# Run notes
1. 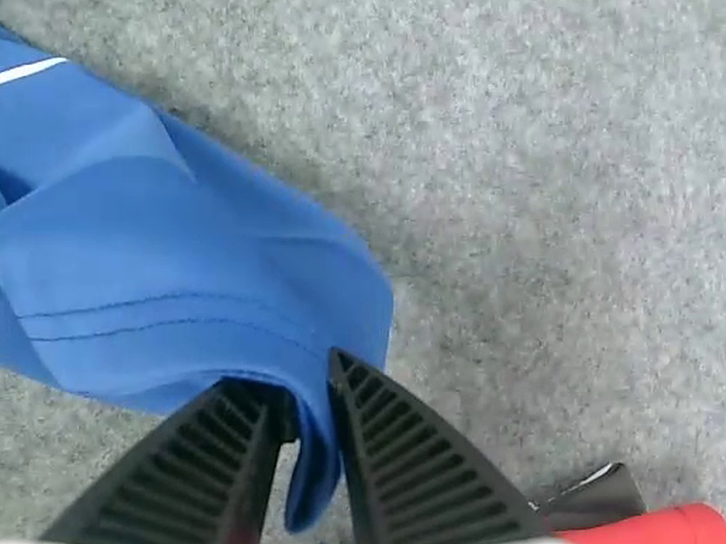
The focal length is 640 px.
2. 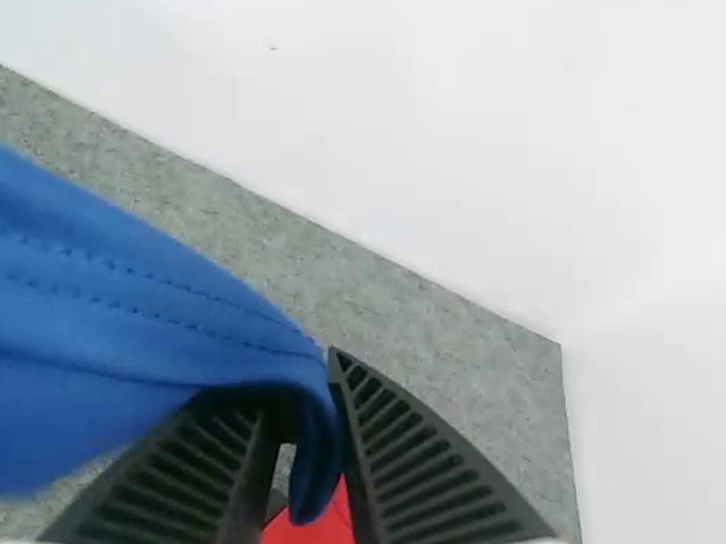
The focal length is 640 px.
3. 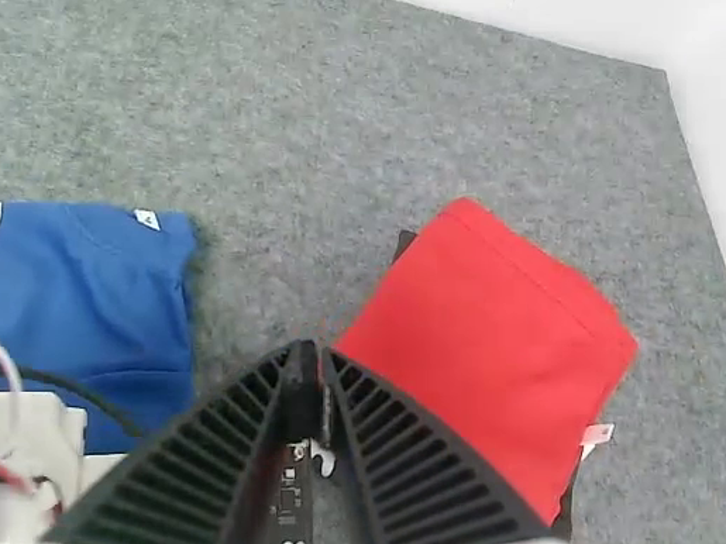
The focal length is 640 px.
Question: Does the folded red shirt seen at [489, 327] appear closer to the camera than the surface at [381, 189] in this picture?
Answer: Yes.

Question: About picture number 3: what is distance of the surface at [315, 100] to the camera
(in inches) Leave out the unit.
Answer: 18.1

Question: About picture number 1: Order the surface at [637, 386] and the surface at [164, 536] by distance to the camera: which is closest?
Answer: surface at [164, 536]

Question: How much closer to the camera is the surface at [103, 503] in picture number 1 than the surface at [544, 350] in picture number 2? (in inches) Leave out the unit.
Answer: 22.8

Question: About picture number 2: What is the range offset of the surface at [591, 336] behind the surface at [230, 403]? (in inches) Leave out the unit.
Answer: 20.7

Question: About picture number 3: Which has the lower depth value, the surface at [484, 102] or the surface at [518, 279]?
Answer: surface at [518, 279]

